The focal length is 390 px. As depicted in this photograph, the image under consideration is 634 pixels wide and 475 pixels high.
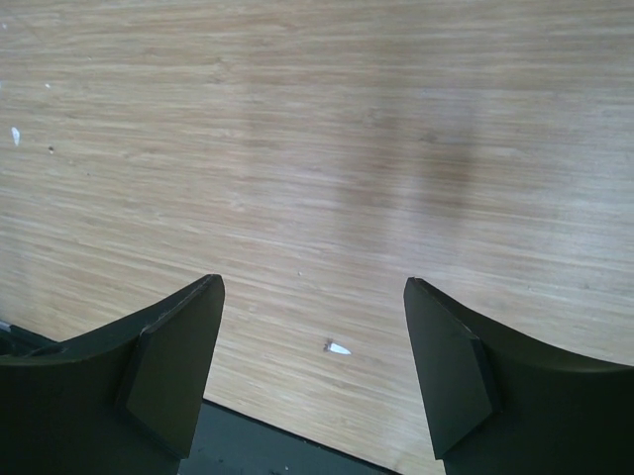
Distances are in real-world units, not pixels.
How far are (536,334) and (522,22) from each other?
165mm

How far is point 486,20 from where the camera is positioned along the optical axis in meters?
0.186

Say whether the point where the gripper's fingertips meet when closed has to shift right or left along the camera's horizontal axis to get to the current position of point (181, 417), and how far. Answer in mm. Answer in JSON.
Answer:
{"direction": "left", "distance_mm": 35}

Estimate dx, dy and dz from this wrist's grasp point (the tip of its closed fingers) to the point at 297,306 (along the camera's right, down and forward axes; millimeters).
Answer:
(-12, 32, 132)

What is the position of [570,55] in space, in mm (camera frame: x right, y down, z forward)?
(116, -84, 177)

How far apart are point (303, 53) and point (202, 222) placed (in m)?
0.141

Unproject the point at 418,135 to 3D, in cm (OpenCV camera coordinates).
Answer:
(5.5, -5.6, 21.4)

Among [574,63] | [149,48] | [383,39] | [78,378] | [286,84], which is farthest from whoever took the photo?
[149,48]

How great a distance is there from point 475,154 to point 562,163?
0.041 metres

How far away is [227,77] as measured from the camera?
0.818 feet

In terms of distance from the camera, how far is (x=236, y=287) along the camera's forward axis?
0.299 metres

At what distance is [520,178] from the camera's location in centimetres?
20.0

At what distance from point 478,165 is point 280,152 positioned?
11.9 cm

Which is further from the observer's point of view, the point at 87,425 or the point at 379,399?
the point at 379,399

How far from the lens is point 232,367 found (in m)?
0.328

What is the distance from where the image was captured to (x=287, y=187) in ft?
0.838

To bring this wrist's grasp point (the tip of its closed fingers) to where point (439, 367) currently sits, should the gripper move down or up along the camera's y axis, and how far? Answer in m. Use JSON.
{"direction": "down", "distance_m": 0.018}

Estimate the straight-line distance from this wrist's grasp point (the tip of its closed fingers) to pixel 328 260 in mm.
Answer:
111

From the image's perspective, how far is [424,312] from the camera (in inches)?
4.77

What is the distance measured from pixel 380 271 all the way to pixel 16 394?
212 millimetres

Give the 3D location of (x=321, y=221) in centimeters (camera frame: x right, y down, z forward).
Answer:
(0.2, -1.0, 25.3)

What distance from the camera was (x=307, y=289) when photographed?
0.897 feet

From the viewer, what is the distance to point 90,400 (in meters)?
0.064

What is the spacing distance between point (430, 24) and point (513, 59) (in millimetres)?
45

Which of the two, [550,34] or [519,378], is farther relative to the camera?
[550,34]

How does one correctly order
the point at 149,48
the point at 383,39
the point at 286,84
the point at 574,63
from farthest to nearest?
the point at 149,48
the point at 286,84
the point at 383,39
the point at 574,63
